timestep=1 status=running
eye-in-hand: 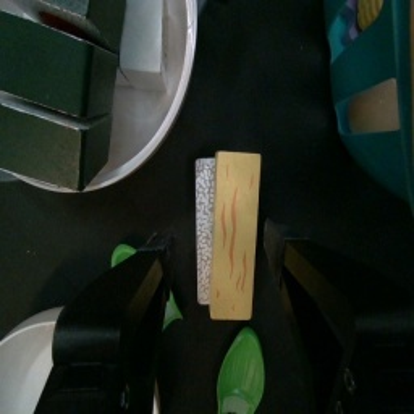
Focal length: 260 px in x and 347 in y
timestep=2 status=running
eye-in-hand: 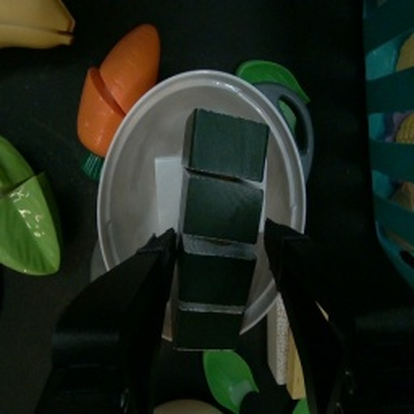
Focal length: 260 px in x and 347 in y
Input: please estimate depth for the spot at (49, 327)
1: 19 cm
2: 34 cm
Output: 1
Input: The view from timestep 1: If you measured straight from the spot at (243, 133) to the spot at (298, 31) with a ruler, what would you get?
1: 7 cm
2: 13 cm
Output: 1
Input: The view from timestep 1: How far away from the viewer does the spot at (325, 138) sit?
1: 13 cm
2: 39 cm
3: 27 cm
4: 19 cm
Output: 4
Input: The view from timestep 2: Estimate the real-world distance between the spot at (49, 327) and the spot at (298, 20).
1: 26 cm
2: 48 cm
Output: 1
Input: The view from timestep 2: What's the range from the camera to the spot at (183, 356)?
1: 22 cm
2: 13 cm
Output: 1
